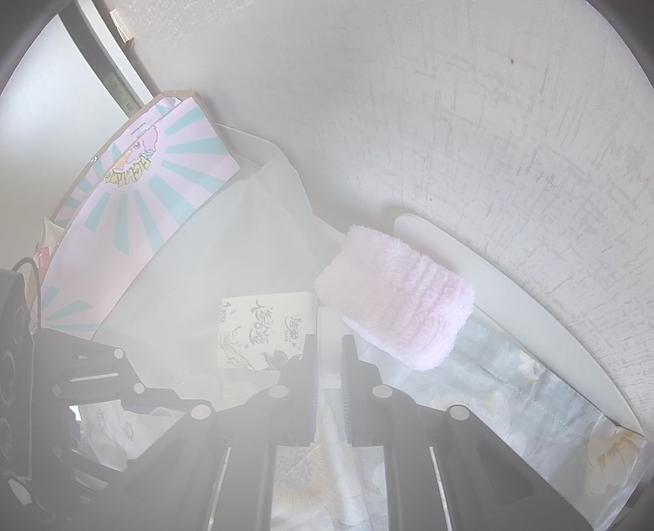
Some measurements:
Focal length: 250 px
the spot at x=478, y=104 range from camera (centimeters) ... 6.1
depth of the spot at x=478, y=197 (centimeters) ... 9.7
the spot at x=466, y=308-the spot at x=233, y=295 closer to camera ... spot at x=466, y=308
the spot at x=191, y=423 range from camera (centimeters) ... 5.7
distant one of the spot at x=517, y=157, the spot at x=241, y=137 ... spot at x=241, y=137
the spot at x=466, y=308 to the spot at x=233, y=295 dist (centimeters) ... 14.3
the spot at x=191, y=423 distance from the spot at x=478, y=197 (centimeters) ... 14.2
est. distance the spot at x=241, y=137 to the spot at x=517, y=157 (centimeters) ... 21.7
